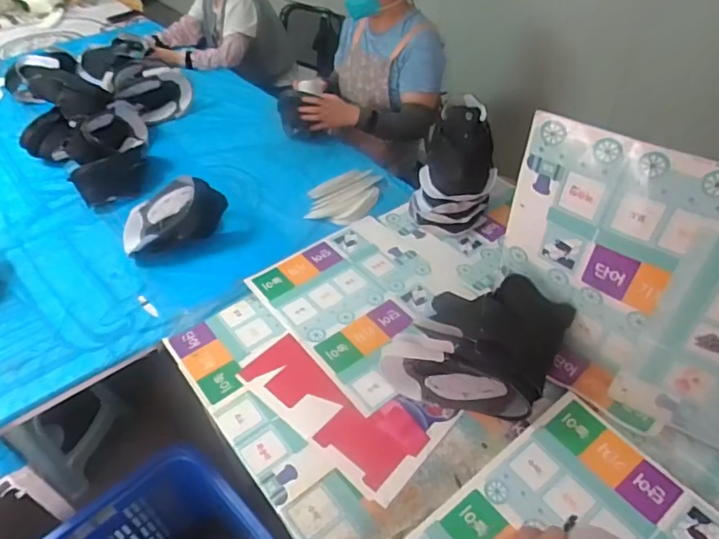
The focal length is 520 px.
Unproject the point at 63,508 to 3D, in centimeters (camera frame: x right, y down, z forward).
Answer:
(-71.8, 58.0, 126.9)

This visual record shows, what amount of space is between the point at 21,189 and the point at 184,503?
107.2 centimetres

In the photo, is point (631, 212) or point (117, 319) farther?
point (117, 319)

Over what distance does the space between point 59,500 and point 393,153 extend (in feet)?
4.73

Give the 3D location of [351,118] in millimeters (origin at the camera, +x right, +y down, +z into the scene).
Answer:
(-26, -472, 1635)

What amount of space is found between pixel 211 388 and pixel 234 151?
0.90 m

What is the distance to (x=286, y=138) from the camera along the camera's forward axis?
69.02 inches

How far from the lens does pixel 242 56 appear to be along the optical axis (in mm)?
2241

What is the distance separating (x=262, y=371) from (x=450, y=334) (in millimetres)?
390

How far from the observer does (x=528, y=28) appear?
198.7 centimetres

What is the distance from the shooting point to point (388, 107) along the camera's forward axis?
177.2 centimetres

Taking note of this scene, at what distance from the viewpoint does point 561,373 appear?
105.9 centimetres

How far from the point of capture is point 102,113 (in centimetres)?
166.5

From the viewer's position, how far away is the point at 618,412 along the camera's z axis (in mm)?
974

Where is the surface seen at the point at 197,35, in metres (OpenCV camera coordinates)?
(-0.748, -1.083, 2.421)

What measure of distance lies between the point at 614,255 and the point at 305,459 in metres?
0.64

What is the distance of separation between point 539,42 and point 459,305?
143.6 cm

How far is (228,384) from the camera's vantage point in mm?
1060

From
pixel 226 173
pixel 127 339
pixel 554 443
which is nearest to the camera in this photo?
pixel 554 443

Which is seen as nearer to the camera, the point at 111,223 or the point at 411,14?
the point at 111,223

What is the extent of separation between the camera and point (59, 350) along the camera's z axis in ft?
3.75

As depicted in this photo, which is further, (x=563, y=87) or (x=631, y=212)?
(x=563, y=87)

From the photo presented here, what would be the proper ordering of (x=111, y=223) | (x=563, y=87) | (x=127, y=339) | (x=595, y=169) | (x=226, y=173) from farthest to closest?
(x=563, y=87)
(x=226, y=173)
(x=111, y=223)
(x=127, y=339)
(x=595, y=169)
